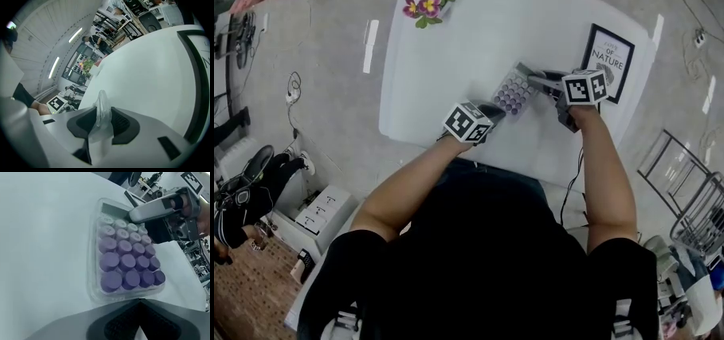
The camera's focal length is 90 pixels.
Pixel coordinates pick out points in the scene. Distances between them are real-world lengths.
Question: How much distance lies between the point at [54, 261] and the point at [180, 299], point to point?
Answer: 26 cm

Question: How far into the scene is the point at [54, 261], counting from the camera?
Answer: 10 cm

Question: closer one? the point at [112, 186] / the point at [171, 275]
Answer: The point at [171, 275]

